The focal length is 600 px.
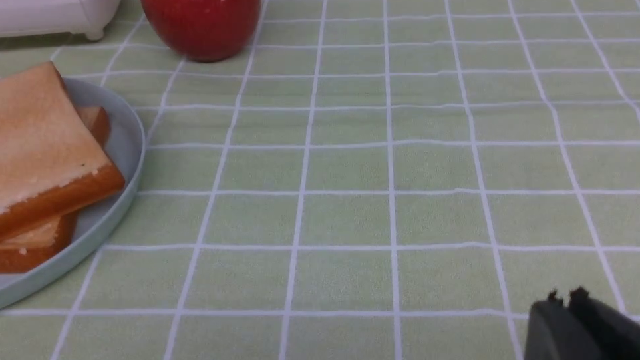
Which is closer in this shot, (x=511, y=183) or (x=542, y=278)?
(x=542, y=278)

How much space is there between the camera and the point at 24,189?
0.28 metres

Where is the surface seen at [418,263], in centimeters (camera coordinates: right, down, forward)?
(4.6, 3.9, 27.9)

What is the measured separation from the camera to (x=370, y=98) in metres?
0.38

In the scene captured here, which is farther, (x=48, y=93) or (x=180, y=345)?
(x=48, y=93)

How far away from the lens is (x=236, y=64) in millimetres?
425

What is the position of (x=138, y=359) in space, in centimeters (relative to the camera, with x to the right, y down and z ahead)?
(-7.6, 7.5, 25.1)

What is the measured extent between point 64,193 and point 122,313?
65mm

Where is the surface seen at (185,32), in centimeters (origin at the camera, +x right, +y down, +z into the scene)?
(-8.7, -9.5, 39.7)

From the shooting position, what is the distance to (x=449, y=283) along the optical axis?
0.27m

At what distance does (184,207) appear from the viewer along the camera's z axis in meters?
0.32

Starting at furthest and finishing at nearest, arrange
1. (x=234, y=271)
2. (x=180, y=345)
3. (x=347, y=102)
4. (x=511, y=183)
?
1. (x=347, y=102)
2. (x=511, y=183)
3. (x=234, y=271)
4. (x=180, y=345)

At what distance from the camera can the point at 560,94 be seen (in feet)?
1.22

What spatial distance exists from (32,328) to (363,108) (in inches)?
8.56

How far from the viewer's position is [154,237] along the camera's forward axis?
30.4 centimetres

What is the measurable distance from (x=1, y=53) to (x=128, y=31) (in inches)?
3.61

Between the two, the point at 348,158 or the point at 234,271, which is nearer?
the point at 234,271

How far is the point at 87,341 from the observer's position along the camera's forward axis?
260mm

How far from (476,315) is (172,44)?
27.4 centimetres

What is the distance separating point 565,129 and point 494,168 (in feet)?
0.18

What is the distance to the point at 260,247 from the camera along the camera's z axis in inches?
11.54

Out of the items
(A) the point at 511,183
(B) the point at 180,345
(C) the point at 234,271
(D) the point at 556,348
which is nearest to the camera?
(D) the point at 556,348

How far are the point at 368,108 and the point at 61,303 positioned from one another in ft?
0.67
